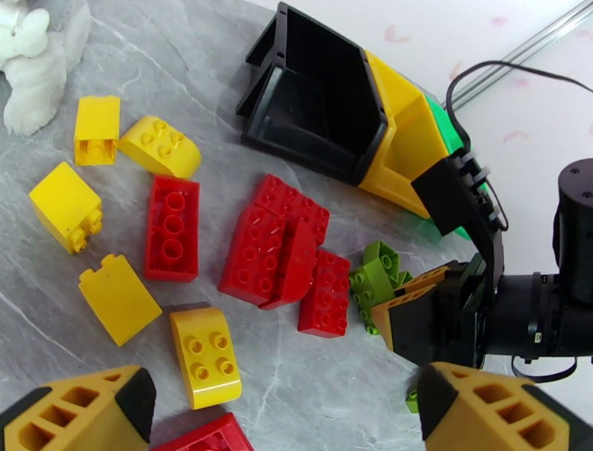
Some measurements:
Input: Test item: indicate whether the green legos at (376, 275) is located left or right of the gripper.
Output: right
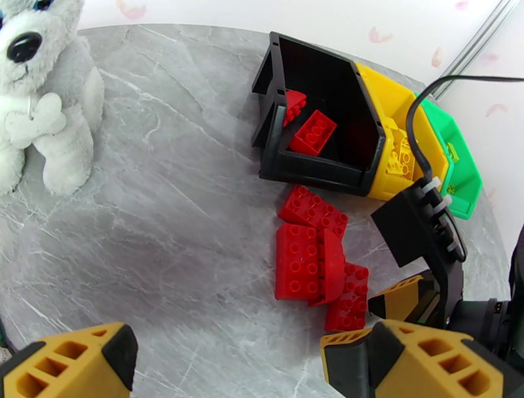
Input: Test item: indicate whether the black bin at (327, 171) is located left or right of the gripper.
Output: right
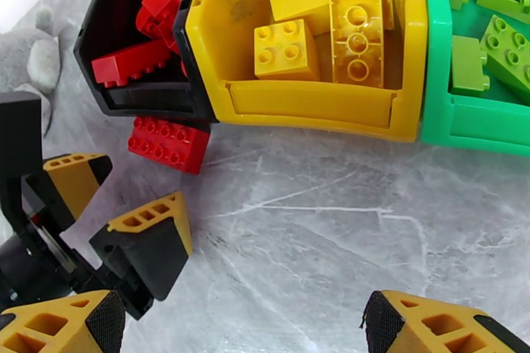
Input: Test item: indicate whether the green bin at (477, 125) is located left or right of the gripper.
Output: right
